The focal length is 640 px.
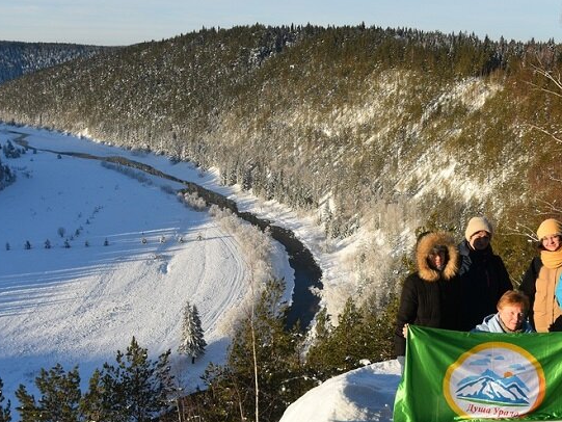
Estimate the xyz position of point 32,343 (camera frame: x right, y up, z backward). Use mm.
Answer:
(-14034, -7505, -35765)

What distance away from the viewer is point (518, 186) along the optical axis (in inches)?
1880

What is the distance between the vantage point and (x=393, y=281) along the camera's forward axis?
37.6 meters

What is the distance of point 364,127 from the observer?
259 ft

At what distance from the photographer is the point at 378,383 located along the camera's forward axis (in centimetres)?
757

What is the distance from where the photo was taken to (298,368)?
622 inches

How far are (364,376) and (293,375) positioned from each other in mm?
8077

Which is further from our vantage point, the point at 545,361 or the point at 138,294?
the point at 138,294

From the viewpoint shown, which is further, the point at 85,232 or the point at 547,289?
the point at 85,232

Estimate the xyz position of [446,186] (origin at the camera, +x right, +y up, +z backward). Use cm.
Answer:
(1466, 210, -5700)

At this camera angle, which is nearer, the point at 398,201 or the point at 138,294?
the point at 138,294

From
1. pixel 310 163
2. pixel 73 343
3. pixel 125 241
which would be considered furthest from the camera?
pixel 310 163

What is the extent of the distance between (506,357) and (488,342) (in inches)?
7.7

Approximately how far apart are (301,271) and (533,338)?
1663 inches

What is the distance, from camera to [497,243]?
1640 centimetres

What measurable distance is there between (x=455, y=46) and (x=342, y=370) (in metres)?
71.9

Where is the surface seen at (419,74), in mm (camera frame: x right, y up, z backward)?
(16588, 16269, -78144)

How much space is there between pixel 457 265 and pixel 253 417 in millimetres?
10678

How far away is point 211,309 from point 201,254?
37.8ft

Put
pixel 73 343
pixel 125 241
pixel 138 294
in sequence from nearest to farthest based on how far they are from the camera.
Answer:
pixel 73 343, pixel 138 294, pixel 125 241

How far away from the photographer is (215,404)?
15.9m

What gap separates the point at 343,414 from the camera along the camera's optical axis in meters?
6.55

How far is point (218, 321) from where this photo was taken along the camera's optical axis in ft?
125
